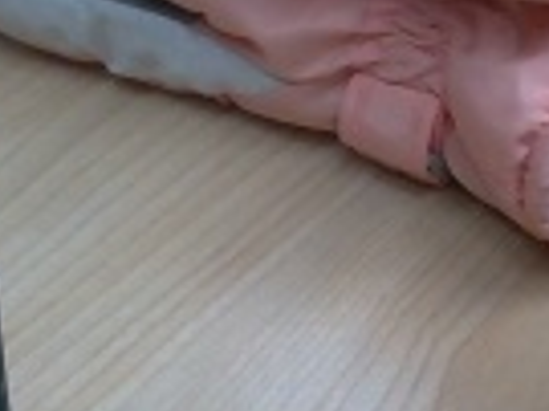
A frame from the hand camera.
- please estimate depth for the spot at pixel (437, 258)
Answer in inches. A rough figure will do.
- 7 in
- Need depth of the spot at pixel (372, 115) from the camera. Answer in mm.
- 187 mm
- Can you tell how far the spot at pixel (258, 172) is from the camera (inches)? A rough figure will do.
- 8 in
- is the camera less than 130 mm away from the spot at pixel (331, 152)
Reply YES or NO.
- NO
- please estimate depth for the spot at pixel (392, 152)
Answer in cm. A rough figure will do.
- 19 cm
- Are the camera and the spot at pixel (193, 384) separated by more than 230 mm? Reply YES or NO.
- NO
